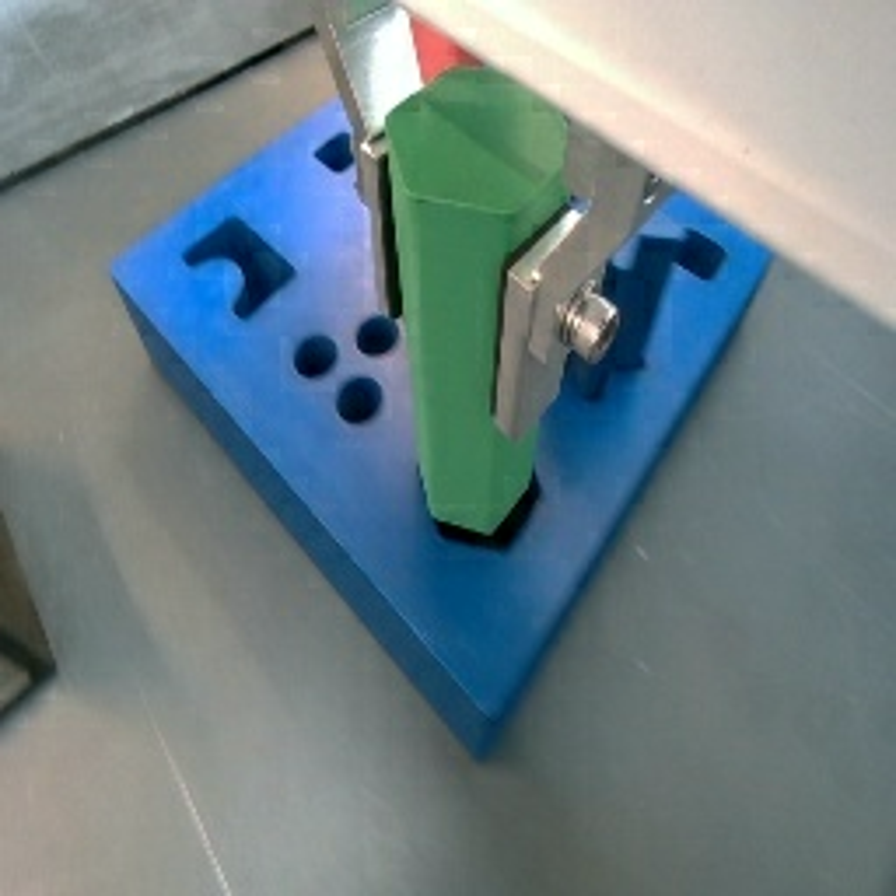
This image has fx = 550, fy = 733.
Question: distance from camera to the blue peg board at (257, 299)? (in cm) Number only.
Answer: 28.7

